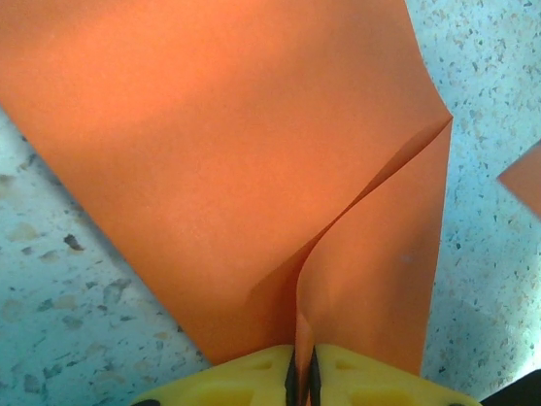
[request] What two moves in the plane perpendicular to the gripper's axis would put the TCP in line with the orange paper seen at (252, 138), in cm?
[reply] Go 1.2cm to the left and 5.1cm up.
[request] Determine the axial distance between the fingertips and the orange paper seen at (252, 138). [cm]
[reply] 1.7cm along the approach axis.
